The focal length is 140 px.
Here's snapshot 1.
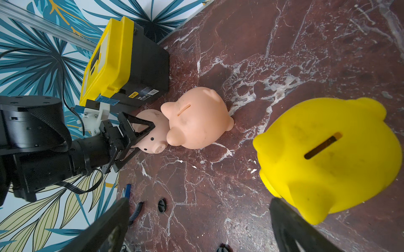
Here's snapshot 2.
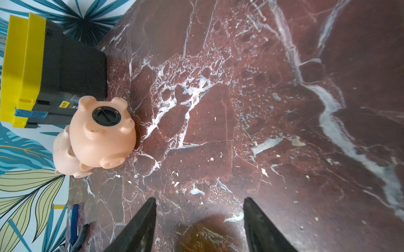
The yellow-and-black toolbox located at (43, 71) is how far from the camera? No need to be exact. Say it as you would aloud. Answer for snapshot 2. thirty centimetres
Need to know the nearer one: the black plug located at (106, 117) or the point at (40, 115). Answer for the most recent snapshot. the black plug located at (106, 117)
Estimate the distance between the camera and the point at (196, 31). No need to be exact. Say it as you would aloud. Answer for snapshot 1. forty-one centimetres
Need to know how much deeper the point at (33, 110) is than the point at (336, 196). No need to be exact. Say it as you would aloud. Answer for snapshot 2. twenty-five centimetres
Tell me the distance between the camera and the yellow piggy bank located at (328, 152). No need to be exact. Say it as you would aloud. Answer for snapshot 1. eleven centimetres
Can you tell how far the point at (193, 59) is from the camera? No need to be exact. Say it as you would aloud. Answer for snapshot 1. forty centimetres
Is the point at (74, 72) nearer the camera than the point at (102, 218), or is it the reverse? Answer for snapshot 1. the point at (102, 218)
